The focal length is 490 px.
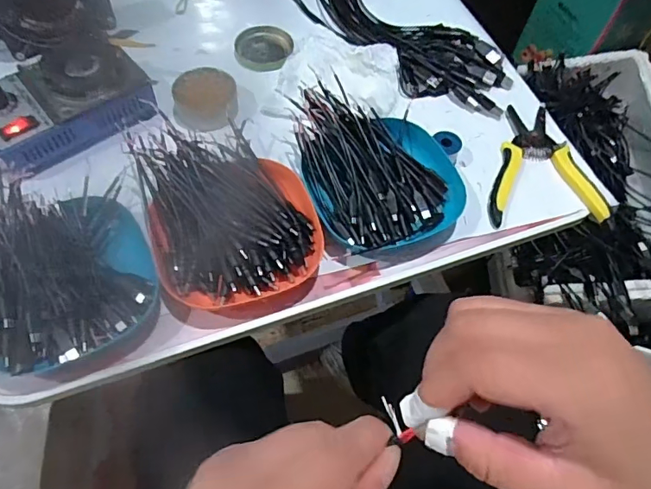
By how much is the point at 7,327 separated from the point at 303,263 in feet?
0.747

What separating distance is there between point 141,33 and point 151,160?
0.236m

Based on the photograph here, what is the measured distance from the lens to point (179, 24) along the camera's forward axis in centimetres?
58.8

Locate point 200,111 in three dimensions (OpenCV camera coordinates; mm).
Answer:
(-124, -133, 492)

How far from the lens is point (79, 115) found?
460 millimetres

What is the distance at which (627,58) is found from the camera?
0.799 metres

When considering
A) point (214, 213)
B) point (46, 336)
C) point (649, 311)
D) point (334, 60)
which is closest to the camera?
point (46, 336)

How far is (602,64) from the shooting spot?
0.820m

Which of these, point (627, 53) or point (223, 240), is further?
point (627, 53)

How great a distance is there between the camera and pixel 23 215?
40.5 cm

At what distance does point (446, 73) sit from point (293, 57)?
173 mm

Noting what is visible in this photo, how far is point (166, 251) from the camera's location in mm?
409

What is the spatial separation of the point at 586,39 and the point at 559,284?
1.487ft

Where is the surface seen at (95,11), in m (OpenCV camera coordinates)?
(-0.260, -0.262, 0.558)

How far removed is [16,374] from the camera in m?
0.353

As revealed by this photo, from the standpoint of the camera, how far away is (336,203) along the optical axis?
45.2cm

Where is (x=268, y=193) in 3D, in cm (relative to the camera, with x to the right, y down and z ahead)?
(-5.0, -4.4, 43.1)

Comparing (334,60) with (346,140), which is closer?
(346,140)

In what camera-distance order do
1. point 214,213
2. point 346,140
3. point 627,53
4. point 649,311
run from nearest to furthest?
point 214,213
point 346,140
point 649,311
point 627,53

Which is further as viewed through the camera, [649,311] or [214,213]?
[649,311]

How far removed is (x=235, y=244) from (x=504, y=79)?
37.5 cm

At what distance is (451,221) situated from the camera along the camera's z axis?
1.507ft

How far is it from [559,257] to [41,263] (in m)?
0.632
